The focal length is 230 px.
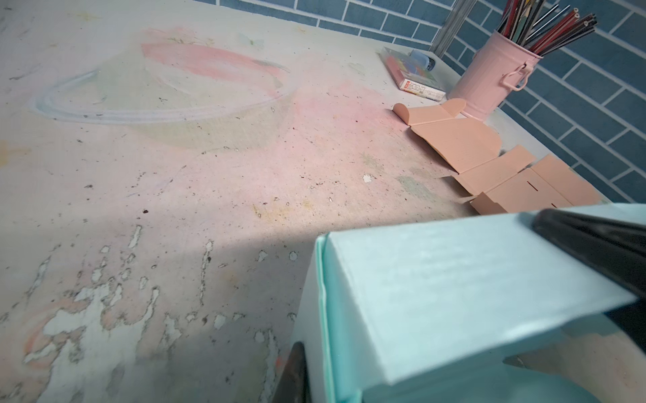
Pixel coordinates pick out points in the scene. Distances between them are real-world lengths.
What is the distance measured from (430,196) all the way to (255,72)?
0.917 ft

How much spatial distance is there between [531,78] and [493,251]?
0.766m

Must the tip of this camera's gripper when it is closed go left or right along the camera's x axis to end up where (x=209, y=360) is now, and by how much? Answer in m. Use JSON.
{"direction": "left", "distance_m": 0.058}

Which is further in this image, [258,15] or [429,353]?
[258,15]

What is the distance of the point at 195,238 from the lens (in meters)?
0.162

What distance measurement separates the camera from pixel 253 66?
0.319 metres

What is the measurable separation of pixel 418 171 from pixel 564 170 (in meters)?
0.304

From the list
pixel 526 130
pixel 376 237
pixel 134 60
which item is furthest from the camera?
pixel 526 130

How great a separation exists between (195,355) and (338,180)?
0.182 metres

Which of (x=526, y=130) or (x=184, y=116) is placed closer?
(x=184, y=116)

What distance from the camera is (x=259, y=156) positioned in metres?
0.225

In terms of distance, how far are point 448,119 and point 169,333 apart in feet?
1.656

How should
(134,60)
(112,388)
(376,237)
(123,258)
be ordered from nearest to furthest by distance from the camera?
(376,237), (112,388), (123,258), (134,60)

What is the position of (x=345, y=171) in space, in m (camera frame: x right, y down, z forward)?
(0.034, -0.051, 0.252)

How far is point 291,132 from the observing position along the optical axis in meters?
0.262

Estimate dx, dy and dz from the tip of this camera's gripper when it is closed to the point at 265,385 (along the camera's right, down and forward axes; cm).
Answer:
(-2.6, 3.6, 3.4)

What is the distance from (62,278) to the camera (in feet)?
0.421

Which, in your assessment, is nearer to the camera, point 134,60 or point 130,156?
point 130,156

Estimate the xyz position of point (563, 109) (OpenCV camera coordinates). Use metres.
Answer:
(0.579, -0.242, 0.528)

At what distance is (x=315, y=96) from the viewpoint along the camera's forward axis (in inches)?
12.74

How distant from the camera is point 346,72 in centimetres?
40.6

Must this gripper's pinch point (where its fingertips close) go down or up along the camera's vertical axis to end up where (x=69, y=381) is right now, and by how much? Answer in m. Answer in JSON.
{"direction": "down", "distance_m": 0.021}

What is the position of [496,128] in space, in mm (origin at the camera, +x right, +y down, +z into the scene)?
(388, -183, 483)

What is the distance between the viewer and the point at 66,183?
15.8cm

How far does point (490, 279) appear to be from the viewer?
0.069 m

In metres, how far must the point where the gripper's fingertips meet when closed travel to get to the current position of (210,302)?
0.081

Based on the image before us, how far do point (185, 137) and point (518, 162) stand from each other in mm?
504
